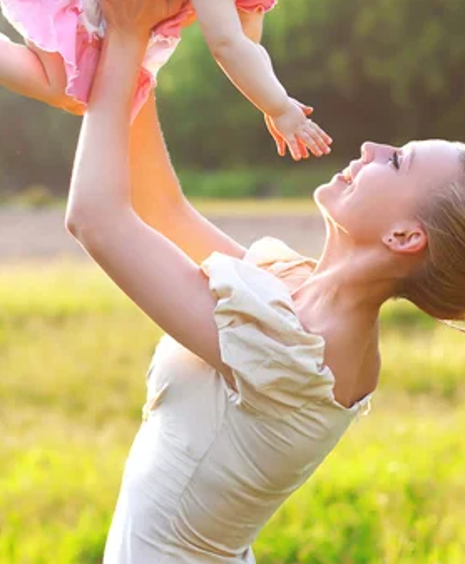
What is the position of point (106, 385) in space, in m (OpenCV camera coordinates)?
(-0.93, 0.77, 8.93)

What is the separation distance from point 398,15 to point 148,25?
37714 mm

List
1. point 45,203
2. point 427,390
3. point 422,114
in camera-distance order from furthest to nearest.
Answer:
point 422,114, point 45,203, point 427,390

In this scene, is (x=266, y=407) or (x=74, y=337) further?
(x=74, y=337)

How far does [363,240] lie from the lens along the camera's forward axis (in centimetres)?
244

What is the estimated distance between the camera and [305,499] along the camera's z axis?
5.86 m

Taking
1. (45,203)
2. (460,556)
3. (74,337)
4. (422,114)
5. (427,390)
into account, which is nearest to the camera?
(460,556)

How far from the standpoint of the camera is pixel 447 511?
5518 mm

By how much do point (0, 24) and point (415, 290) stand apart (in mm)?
30992

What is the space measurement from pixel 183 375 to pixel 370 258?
450 millimetres

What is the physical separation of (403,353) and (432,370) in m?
0.46

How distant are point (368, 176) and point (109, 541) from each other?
0.93 meters

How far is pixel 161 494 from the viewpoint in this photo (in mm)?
2421

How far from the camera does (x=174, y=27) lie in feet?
8.34

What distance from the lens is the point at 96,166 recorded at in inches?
91.9

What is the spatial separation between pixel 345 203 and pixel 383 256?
0.13 meters

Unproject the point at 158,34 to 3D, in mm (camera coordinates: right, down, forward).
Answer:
(-157, -523, 2522)

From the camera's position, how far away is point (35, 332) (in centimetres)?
1070

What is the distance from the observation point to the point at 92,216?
232cm

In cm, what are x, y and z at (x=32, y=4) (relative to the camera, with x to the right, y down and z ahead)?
(-43, -60, 256)

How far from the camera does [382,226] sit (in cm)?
242

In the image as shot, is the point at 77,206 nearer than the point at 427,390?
Yes

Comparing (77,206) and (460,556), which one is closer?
(77,206)
